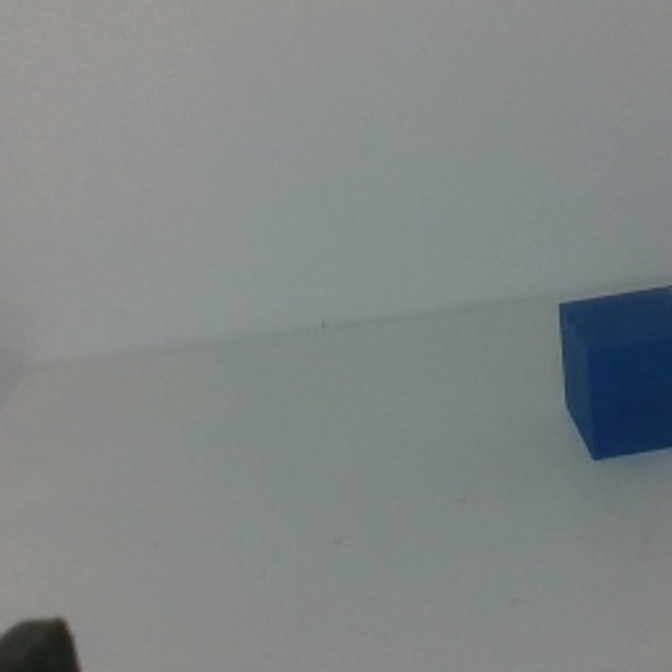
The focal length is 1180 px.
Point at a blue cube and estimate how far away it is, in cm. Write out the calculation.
Position in the image: (634, 336)
Edge pixels: (626, 293), (650, 448)
Apparent size = sqrt((650 - 626)^2 + (448 - 293)^2) = 157 px
Actual size: about 6.7 cm
Depth = focal length * actual size / apparent size = 1180 * 6.7 / 157 = 50.4 cm
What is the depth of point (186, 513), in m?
0.505
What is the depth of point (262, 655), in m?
0.413
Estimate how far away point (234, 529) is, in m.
0.489
